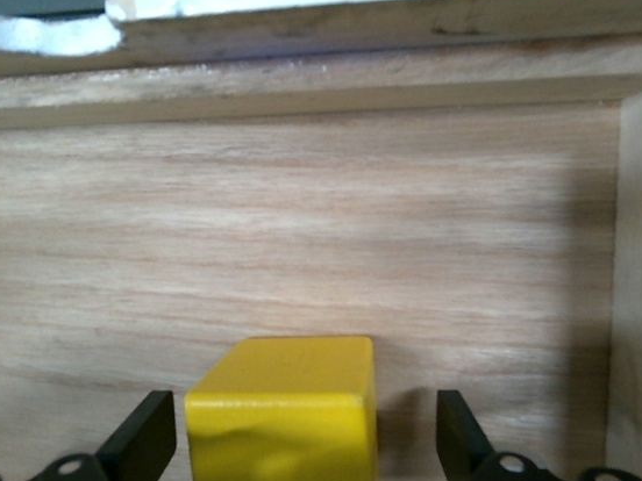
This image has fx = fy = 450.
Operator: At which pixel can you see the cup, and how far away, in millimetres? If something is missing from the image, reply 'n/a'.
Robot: n/a
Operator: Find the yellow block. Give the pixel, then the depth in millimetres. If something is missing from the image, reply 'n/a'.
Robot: (283, 431), 117 mm
